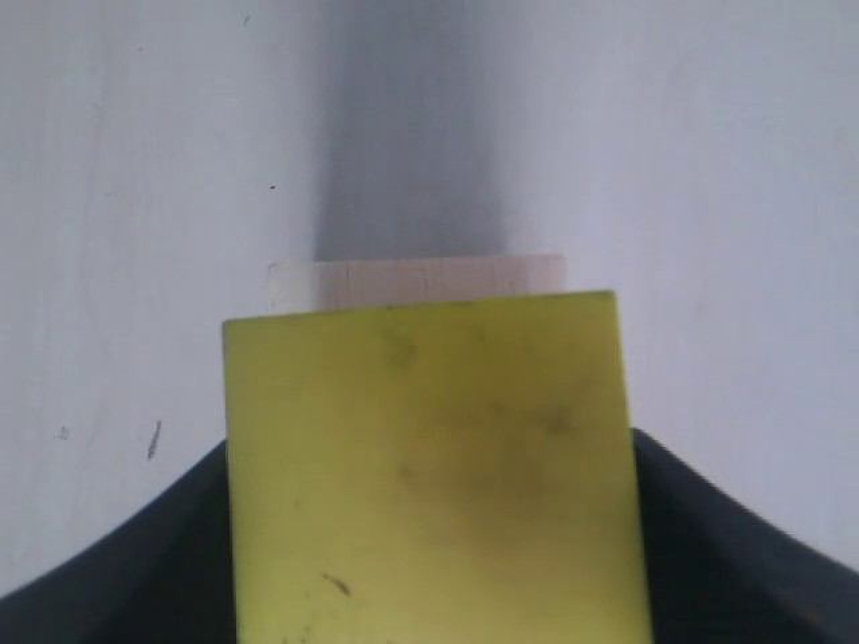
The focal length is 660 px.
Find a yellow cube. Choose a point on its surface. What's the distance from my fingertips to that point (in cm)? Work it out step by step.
Where the fingertips would meet: at (436, 481), depth ≈ 12.0 cm
Yellow cube: at (430, 470), depth ≈ 9.7 cm
Forward = object depth - fingertip depth = 9.7 - 12.0 = -2.3 cm
Right of the fingertips ≈ -0.1 cm
Down from the fingertips ≈ -0.8 cm
Straight-line distance = √(forward² + right² + down²) = √((-2.3)² + (-0.1)² + (-0.8)²) = 2.4 cm
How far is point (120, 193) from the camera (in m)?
0.253
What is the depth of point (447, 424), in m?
0.099
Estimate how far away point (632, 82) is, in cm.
26.3
